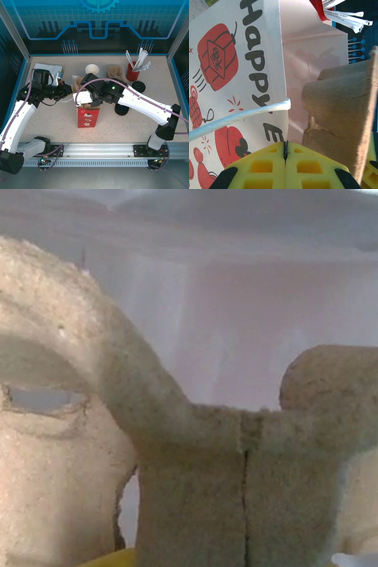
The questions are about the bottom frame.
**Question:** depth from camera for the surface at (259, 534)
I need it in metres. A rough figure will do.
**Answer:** The depth is 0.06 m.

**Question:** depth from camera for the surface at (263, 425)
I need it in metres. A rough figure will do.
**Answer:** The depth is 0.06 m.

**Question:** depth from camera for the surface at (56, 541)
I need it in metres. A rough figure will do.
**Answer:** The depth is 0.11 m.

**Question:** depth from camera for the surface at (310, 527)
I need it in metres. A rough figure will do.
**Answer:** The depth is 0.06 m.

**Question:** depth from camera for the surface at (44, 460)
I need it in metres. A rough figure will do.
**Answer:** The depth is 0.10 m.

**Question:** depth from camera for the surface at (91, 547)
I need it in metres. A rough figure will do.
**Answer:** The depth is 0.10 m.

